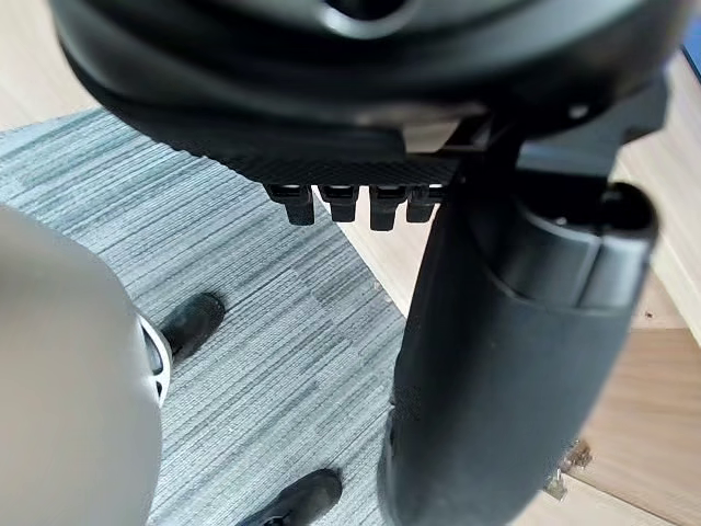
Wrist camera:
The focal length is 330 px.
Q: From the camera, how far is the spot at pixel (573,498) in millimeters? Tell me briefly.
A: That's 459 millimetres.
Q: How far is the spot at pixel (300,80) away from the spot at pixel (573,498) in millimeters? Tell me briefly.
A: About 614 millimetres apart.
Q: I want to know how far the spot at pixel (231,366) is from the camera. (in millimeters) Tell me briefly.
A: 548 millimetres or so.
Q: What's the distance from my viewpoint to the spot at pixel (355,299) in millimeters? Tell me briefly.
A: Roughly 618 millimetres from the viewpoint.
Q: Let me know whether the spot at pixel (226,506) is farther from the camera than 800 millimetres.
A: No
Q: Which is closest to the camera between the spot at pixel (332,413) and the spot at pixel (300,80)? Tell me briefly.
A: Should be the spot at pixel (300,80).
Q: Please report the distance between the lens and the spot at pixel (272,495). (in millimeters) Tell me briefly.
A: 544 millimetres, roughly.
Q: what's the real distance the spot at pixel (332,413) to the spot at pixel (231,366)
(in millimeters) Tell me briefly.
A: That's roughly 193 millimetres.
